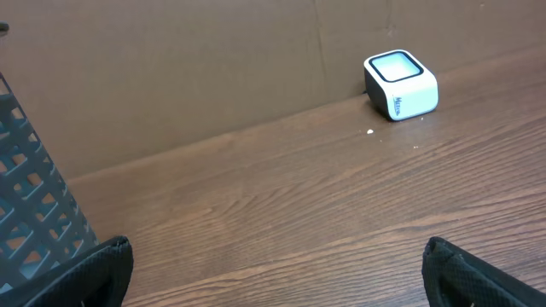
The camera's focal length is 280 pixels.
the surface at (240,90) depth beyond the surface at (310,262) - 31 centimetres
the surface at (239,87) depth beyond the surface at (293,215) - 24 centimetres
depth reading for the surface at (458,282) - 7 centimetres
